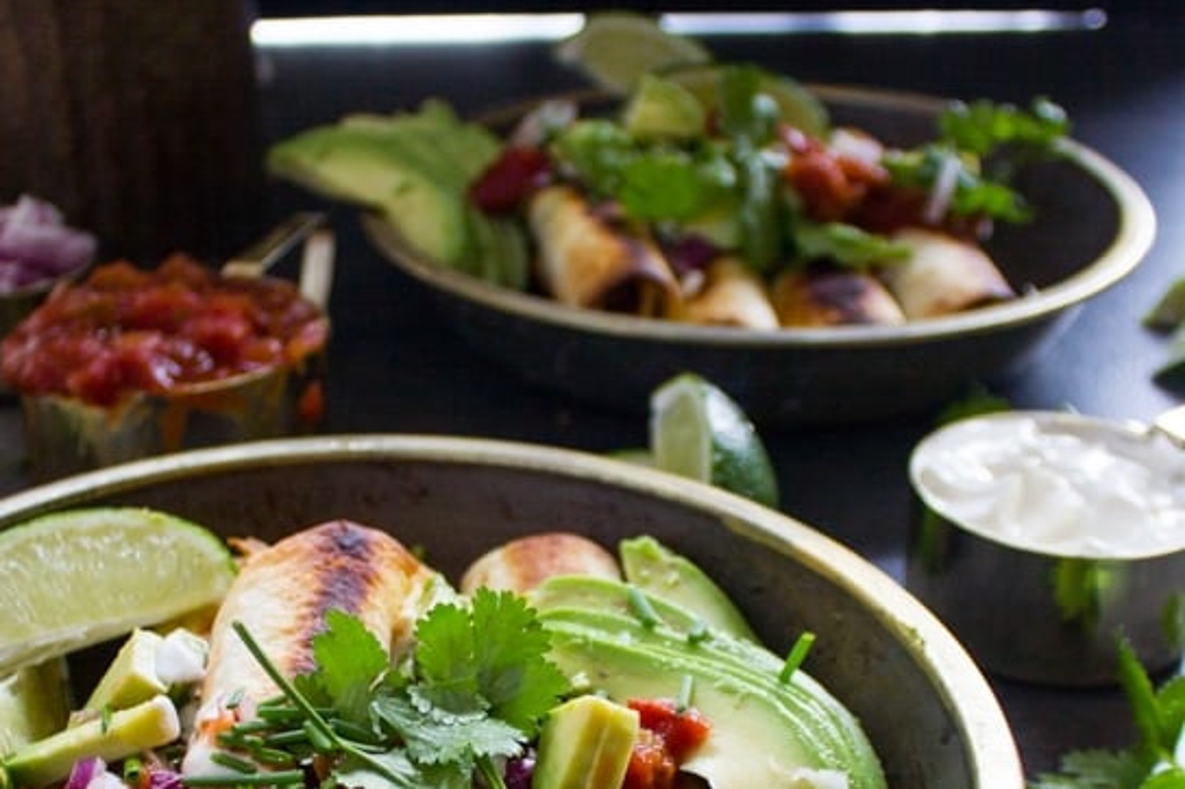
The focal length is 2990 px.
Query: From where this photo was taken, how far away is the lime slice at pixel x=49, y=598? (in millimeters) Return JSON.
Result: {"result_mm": 609}
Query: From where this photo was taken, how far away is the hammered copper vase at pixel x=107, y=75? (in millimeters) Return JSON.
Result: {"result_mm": 824}
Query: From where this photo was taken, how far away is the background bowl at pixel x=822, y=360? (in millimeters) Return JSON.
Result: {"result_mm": 731}
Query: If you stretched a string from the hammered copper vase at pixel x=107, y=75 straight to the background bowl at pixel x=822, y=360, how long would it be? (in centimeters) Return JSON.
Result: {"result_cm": 22.3}
